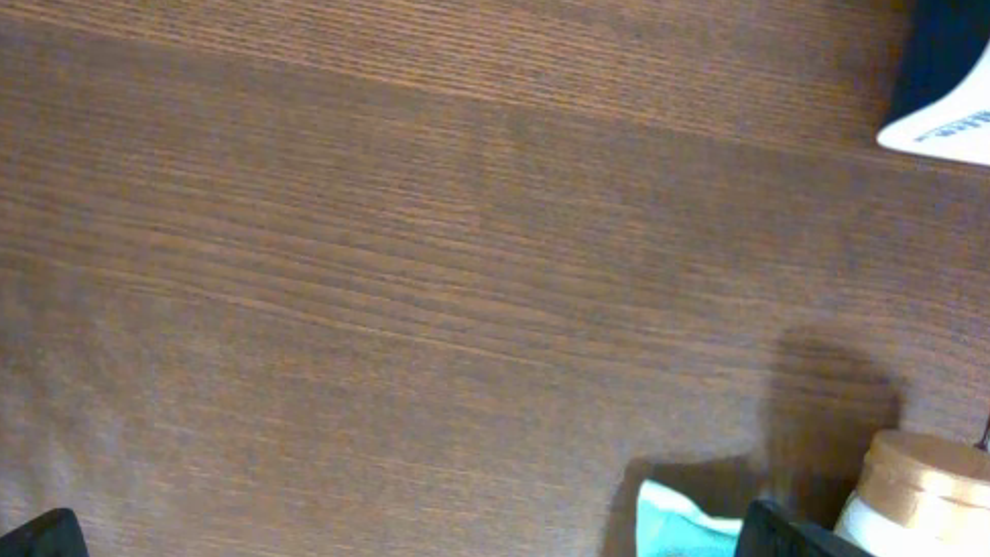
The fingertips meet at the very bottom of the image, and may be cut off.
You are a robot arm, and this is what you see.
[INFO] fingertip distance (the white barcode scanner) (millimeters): 257
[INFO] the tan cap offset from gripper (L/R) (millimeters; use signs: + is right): 192
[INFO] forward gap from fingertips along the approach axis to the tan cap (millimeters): 117
